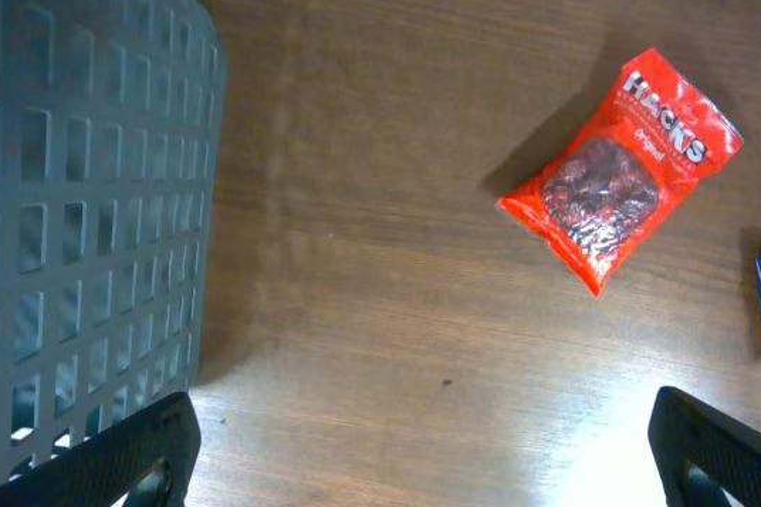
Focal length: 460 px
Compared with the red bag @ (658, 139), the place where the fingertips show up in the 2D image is lower.
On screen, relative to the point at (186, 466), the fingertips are higher.
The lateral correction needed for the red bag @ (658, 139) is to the right.
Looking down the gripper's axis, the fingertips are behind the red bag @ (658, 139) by 28.4 cm.
